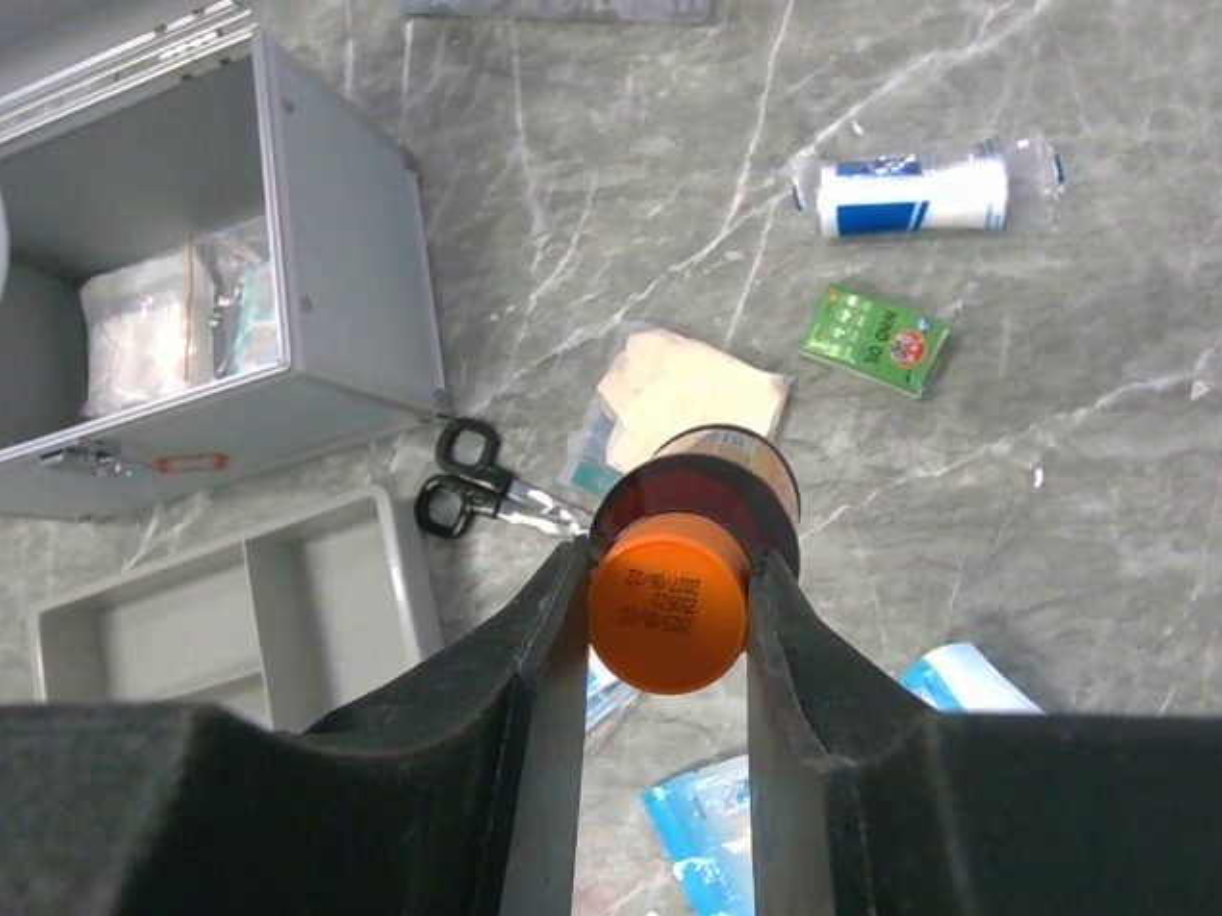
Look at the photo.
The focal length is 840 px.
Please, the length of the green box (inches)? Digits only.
2.3

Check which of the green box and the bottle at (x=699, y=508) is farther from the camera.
green box

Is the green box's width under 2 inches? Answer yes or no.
Yes

